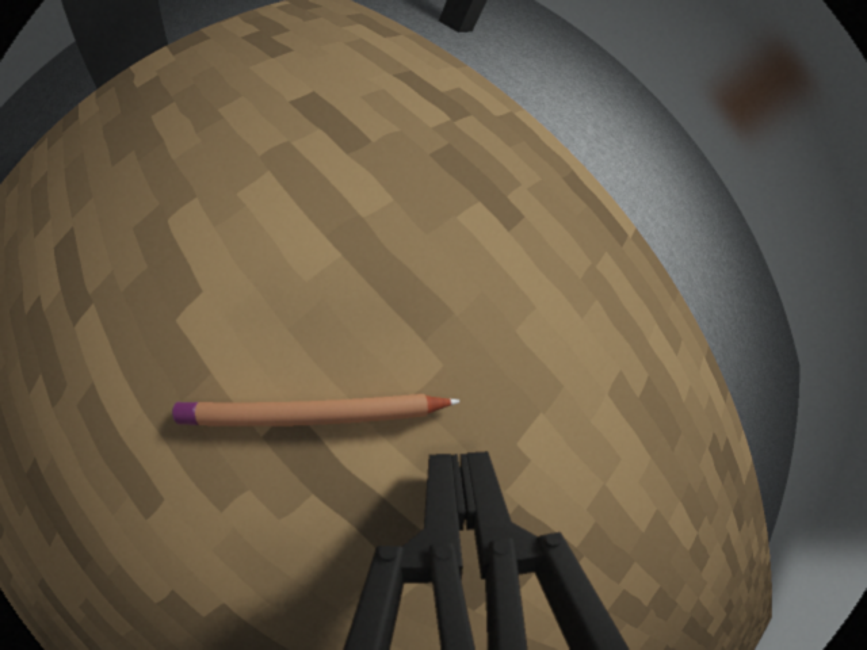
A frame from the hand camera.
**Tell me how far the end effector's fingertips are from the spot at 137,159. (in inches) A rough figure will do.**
9 inches away.

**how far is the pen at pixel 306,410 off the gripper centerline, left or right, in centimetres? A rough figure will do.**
My estimate is 5 centimetres left.

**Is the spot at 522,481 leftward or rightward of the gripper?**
I'd say right.

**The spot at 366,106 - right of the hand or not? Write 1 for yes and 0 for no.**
0

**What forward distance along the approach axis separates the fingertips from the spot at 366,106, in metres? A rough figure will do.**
Roughly 0.10 metres.

